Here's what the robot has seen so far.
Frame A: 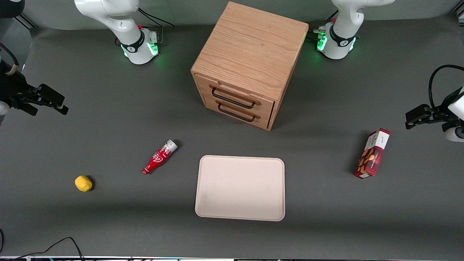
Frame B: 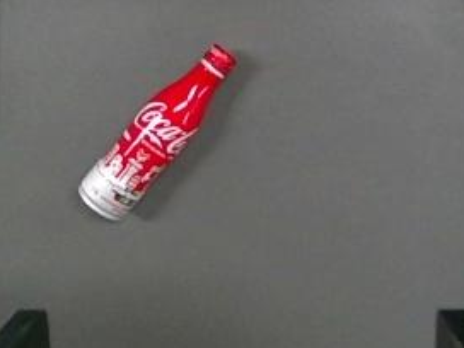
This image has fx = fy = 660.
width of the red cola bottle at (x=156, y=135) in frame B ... 2 inches
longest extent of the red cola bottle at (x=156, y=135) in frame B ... 8 inches
